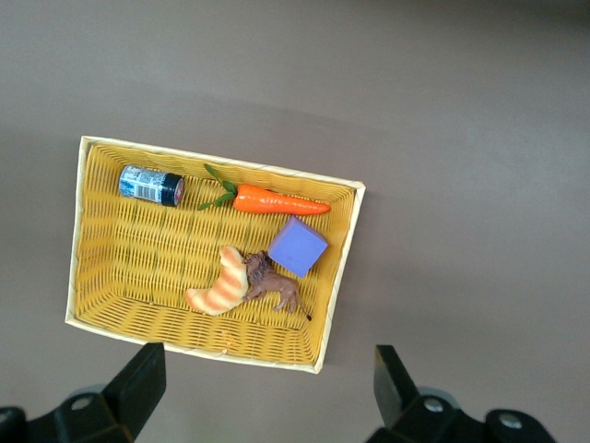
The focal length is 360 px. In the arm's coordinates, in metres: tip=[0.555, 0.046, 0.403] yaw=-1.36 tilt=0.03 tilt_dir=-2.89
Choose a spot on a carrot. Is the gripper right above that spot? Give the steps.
Carrot: at (253, 198)
Where the gripper would land: (286, 230)
Offset right in the picture ≈ -0.049 m
Offset up in the picture ≈ 0.043 m
Picture right, in the arm's axes = (cos(yaw), sin(yaw)) = (cos(-1.36), sin(-1.36)) = (0.209, -0.978)
Picture up, in the arm's axes = (-sin(yaw), cos(yaw)) = (0.978, 0.209)
Move = offset right × picture right + offset up × picture up = -0.049 × (0.209, -0.978) + 0.043 × (0.978, 0.209) = (0.032, 0.057) m
Target = tip + move = (0.555, 0.046) + (0.032, 0.057) = (0.587, 0.103) m
Distance to move = √(0.032² + 0.057²) = 0.065 m
Lined up (within 0.02 m)? 0.065 ≥ 0.02, so no
